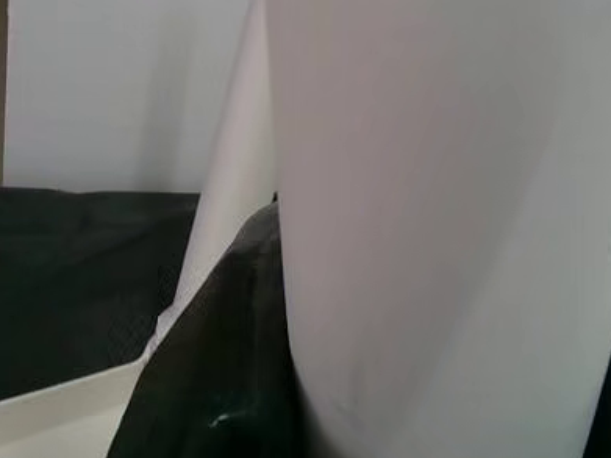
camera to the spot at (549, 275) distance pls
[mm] approximately 52 mm
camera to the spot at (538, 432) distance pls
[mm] approximately 56 mm
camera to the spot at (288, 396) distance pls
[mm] approximately 61 mm
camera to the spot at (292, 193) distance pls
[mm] approximately 58 mm
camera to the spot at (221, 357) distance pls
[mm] approximately 62 mm
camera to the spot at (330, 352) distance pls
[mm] approximately 59 mm
